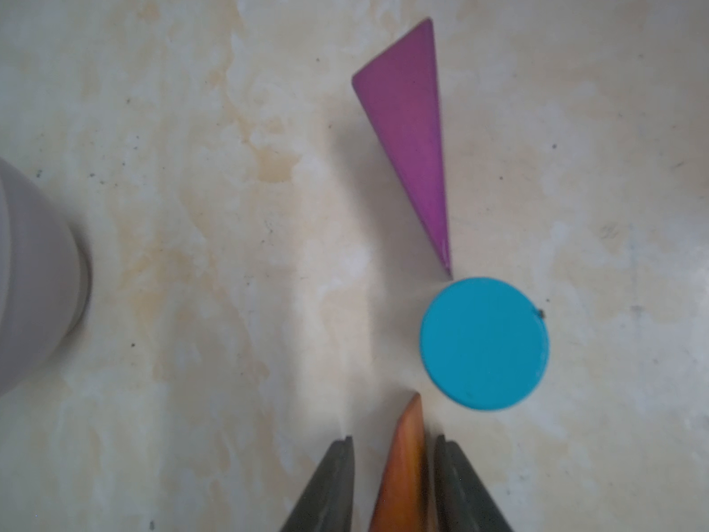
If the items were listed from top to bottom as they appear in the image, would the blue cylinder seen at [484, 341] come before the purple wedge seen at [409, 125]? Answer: No.
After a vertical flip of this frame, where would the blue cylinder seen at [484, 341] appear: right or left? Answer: Right.
